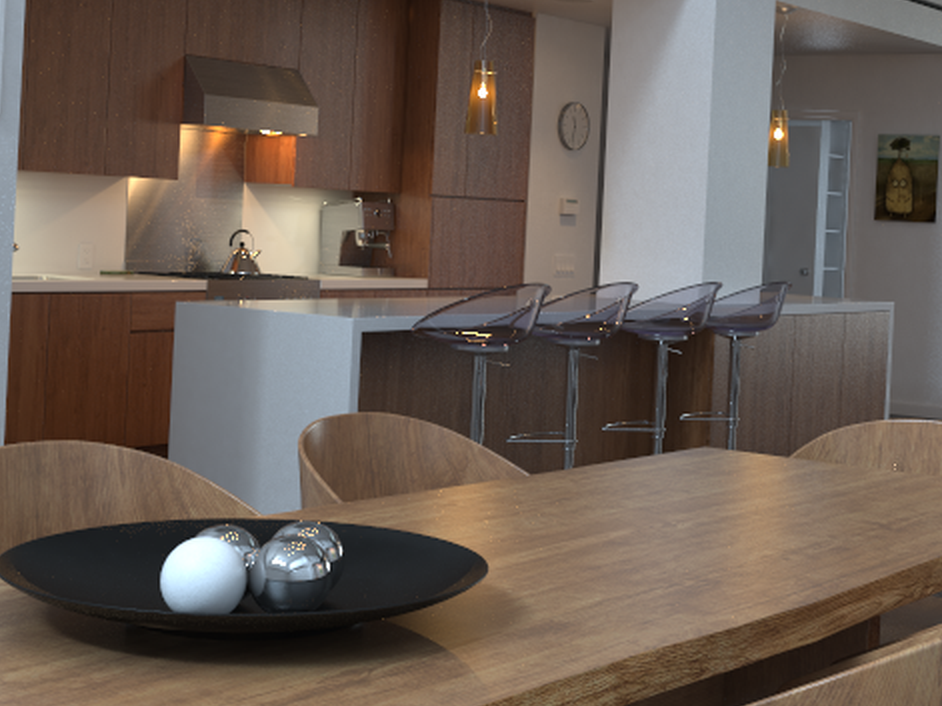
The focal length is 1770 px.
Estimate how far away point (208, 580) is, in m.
2.056
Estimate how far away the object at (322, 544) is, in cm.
223.6
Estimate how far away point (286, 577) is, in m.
2.084
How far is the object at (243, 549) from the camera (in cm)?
220.9
